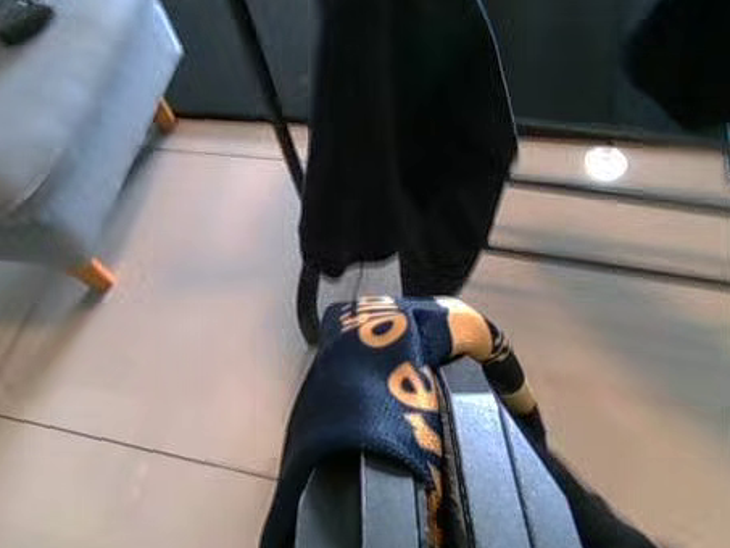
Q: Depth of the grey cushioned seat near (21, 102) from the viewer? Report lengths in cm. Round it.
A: I'd estimate 81 centimeters.
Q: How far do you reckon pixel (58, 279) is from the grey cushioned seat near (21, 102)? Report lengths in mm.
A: ~378 millimeters
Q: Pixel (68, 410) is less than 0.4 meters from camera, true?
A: no
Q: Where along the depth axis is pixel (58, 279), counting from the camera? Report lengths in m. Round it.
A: 1.10 meters, roughly.
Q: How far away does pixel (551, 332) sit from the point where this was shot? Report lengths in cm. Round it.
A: Approximately 90 centimeters.
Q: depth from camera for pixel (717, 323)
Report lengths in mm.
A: About 883 millimeters.
